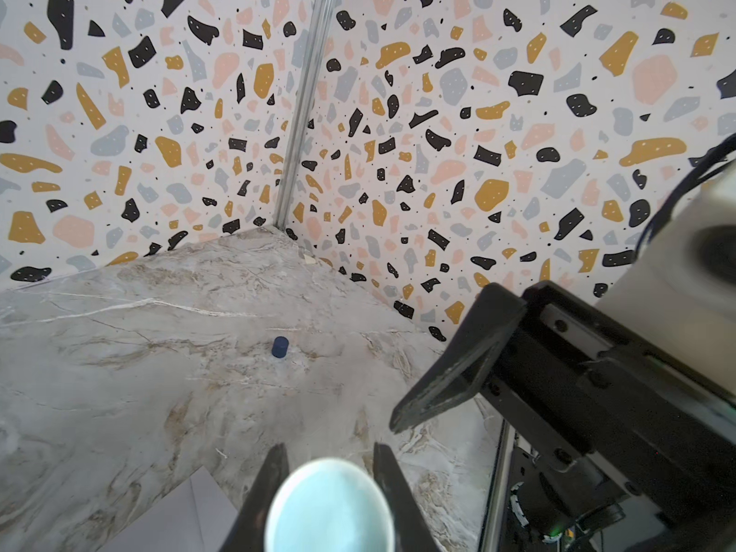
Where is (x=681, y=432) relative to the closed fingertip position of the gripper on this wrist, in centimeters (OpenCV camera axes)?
(12.1, -0.3, 2.9)

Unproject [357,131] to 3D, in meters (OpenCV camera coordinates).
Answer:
(-0.032, -0.321, 0.761)

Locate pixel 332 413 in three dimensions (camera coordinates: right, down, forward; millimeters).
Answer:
(-57, 198, 463)

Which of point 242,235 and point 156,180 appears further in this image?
point 242,235

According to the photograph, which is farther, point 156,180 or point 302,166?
point 302,166

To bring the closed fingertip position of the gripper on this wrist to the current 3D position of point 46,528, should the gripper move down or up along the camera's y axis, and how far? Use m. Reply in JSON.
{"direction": "down", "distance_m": 0.163}

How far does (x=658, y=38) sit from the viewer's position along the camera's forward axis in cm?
54.1

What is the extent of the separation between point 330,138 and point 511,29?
409mm

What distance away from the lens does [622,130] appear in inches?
22.92

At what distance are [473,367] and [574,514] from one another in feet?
1.15

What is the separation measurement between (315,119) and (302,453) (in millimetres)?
714

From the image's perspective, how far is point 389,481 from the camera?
0.246 ft

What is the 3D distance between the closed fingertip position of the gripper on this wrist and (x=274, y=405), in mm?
385

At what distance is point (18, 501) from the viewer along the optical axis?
0.25 m

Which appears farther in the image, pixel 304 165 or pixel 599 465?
pixel 304 165

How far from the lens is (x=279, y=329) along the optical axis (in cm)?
55.7

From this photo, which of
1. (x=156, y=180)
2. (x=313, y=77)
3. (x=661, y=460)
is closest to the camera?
(x=661, y=460)

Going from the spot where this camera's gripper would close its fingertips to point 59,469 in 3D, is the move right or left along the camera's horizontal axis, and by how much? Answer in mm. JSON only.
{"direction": "left", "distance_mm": 310}

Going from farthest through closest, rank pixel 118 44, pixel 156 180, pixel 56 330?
pixel 156 180, pixel 118 44, pixel 56 330

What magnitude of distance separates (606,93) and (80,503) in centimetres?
89.3

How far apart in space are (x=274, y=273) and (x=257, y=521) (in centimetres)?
65.5

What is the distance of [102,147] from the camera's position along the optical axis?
18.06 inches

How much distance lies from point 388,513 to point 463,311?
2.397 feet

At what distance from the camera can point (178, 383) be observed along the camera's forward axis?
401 mm

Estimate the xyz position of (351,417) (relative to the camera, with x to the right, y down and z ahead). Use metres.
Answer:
(-0.028, 0.206, 0.471)

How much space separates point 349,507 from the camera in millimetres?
60

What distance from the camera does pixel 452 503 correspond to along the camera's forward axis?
1.404ft
